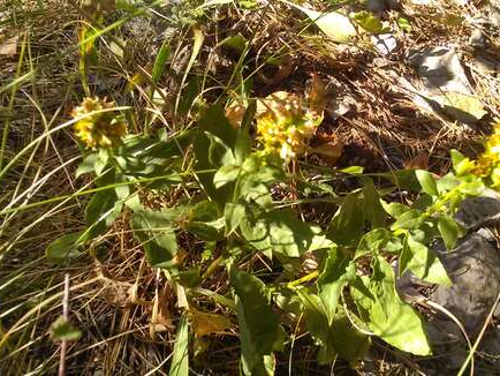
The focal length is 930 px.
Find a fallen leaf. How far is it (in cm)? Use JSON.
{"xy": [462, 106], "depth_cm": 119.9}
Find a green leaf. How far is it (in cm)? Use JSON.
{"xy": [388, 310], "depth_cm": 86.6}
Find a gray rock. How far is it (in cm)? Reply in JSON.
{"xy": [471, 280], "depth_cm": 104.9}
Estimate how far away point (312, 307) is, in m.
0.892
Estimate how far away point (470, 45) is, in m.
1.289
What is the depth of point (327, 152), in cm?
106.1
